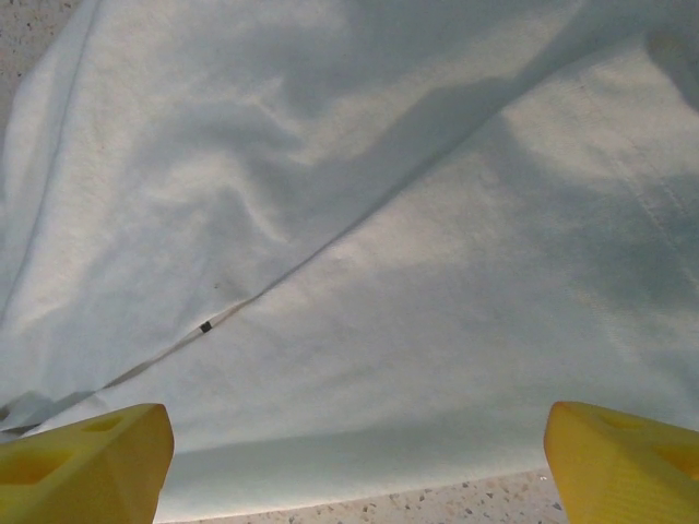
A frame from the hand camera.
Q1. Compared with point (496, 175), is point (301, 219) closer to the camera?
[1] Yes
[2] No
A1. 2

Q2. Compared with point (22, 276), is point (335, 370) closer to the camera?
[1] No
[2] Yes
A2. 2

Q3. Compared with point (370, 67), is point (327, 404) closer to the camera?
[1] No
[2] Yes
A3. 1

Q4. I'd like the distance from the camera to point (544, 299).
[1] 20 centimetres
[2] 8 centimetres
[3] 13 centimetres
[4] 6 centimetres
A4. 3

